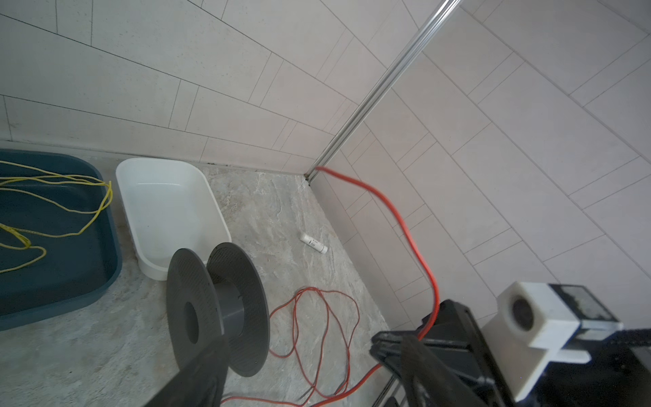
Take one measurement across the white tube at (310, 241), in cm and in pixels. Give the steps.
Real size ~ 9.6 cm
Opposite edges: (301, 236), (326, 251)
Apparent size = sqrt((326 - 301)**2 + (251 - 236)**2) = 29 px
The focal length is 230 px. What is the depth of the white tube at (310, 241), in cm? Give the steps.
Distance from the camera = focal length * real size / apparent size = 230 * 9.6 / 29 = 76.1 cm
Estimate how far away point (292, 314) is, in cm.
55.1
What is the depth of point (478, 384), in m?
0.168
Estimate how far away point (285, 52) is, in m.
0.542
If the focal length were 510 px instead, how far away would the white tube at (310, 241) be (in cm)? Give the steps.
Distance from the camera = focal length * real size / apparent size = 510 * 9.6 / 29 = 168.8 cm
